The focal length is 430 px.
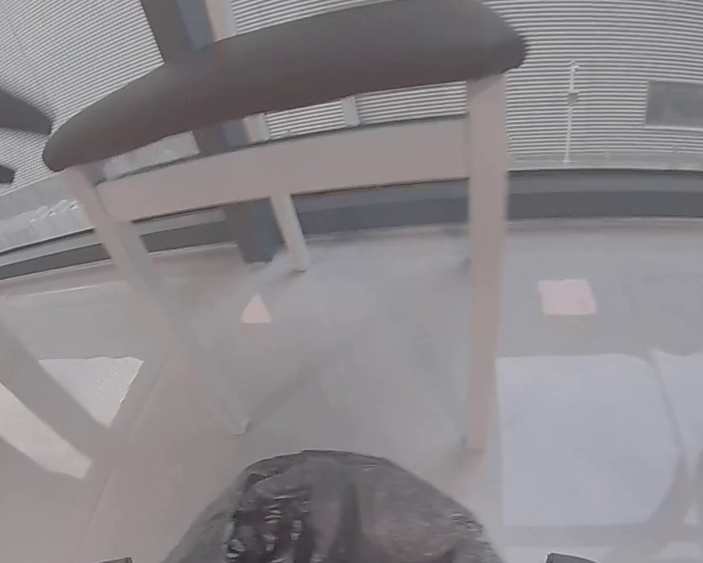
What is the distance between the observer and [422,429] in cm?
53.7

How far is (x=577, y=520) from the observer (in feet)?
1.317

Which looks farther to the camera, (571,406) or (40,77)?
(40,77)

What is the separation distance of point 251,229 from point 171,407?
0.384m

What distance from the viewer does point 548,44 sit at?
2.304 ft

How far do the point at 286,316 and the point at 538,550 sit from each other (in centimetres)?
54.1

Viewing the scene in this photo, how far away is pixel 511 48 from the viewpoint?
0.747ft

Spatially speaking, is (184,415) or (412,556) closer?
(412,556)

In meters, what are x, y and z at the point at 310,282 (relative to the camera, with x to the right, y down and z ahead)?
(-0.079, 0.002, 0.827)

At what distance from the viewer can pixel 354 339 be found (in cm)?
68.6

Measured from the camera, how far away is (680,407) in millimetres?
474

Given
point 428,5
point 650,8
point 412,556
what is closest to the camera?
point 412,556

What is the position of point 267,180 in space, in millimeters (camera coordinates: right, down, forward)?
(-61, -75, 316)

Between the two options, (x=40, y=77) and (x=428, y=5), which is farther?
(x=40, y=77)

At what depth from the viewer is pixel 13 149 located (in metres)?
0.979

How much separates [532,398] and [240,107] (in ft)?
1.604

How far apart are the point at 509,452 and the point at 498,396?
86 mm

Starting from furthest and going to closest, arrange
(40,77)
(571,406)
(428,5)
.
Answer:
(40,77) > (571,406) > (428,5)

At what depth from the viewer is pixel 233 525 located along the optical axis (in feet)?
0.771

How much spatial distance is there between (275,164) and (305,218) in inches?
24.30

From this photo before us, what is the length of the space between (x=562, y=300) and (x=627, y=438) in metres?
0.257

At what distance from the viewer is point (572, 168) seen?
2.750 feet

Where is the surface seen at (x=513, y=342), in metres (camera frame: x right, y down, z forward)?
(0.242, 0.085, 0.617)
